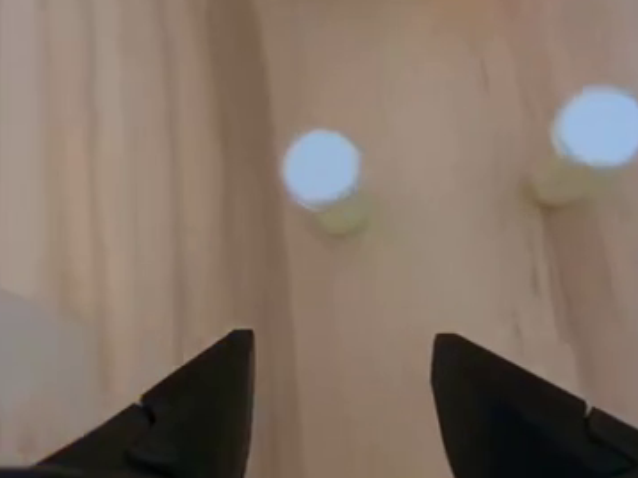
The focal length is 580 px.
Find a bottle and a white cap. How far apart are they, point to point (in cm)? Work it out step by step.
Bottle: pixel (601, 131), depth ≈ 18.6 cm
White cap: pixel (323, 157), depth ≈ 20.1 cm
Difference in the image plane ≈ 9.0 cm
Depth difference = 20.1 − 18.6 = 1.5 cm
Total distance = √(difference in the image plane² + depth difference²) = √(9.0² + 1.5²) = 9.1 cm
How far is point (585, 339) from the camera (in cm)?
23.5
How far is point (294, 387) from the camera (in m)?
0.250
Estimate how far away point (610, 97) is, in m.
0.188
